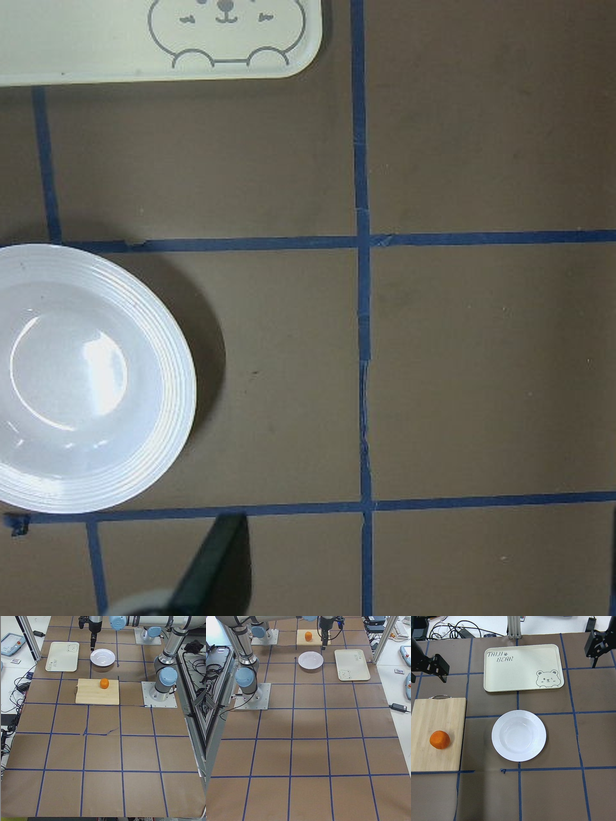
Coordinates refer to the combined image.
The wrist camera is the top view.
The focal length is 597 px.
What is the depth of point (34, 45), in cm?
44.3
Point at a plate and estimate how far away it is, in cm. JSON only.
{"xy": [160, 386], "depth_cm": 48.0}
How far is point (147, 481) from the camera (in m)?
0.49
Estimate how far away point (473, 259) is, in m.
0.50
